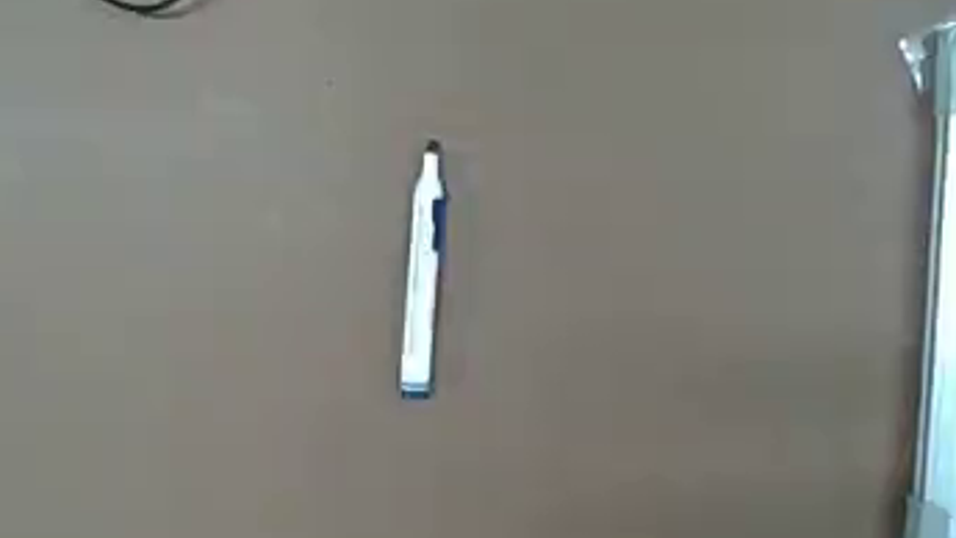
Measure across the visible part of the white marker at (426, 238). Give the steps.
Actual size ≈ 13.4 cm
Opposite edges: (415, 395), (434, 143)
Size in pixels = sqrt((434 - 415)^2 + (395 - 143)^2) = 253 px
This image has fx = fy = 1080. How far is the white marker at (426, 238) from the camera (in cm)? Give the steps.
Distance from the camera = focal length * actual size / size in pixels = 1080 * 13.4 / 253 = 57.2 cm
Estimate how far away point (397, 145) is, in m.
0.576
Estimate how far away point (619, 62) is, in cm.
56.7
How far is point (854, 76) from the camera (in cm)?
56.3
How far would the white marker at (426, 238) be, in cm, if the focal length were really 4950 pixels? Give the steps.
Distance from the camera = focal length * actual size / size in pixels = 4950 * 13.4 / 253 = 262.2 cm
